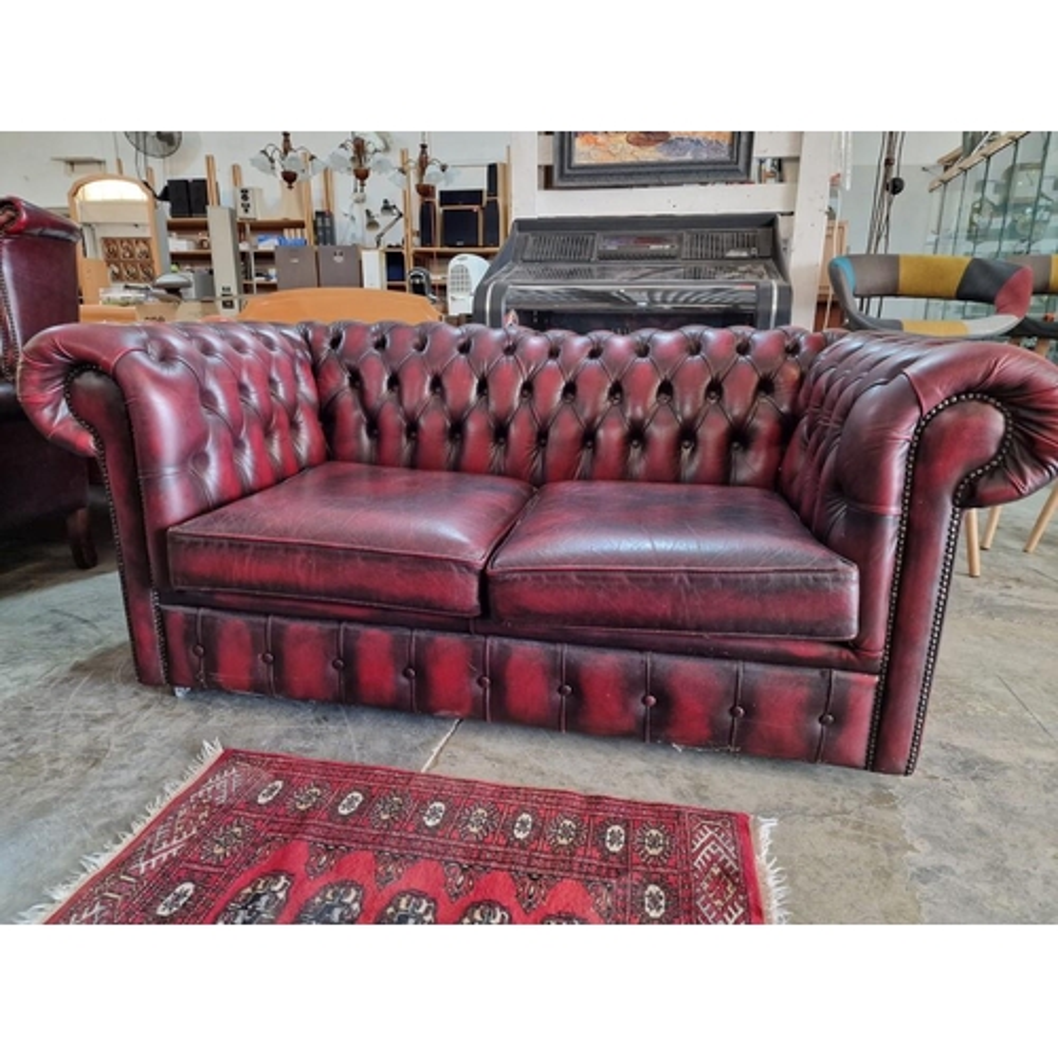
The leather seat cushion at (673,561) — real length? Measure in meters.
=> 0.53 meters.
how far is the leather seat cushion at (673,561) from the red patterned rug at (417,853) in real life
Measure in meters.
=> 0.55 meters.
